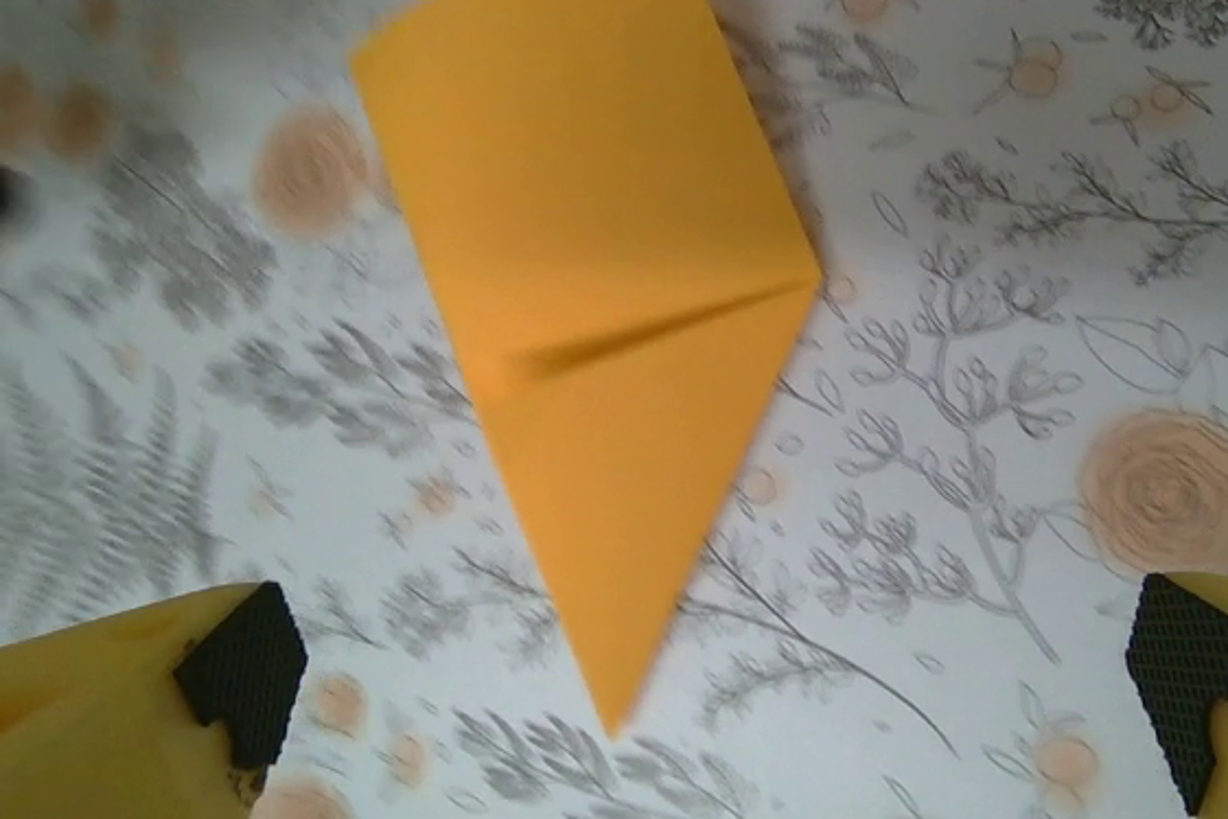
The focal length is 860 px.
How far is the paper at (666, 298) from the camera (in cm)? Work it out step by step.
True span ≈ 9.8 cm
Endpoints: (466, 381), (811, 240)
Span in the image = √((811 - 466)² + (381 - 240)²) = 373 px
Distance = focal length · true span / span in the image = 860 · 9.8 / 373 = 22.6 cm
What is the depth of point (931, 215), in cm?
21.5
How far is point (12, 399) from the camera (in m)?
0.301
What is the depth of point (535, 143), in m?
0.219
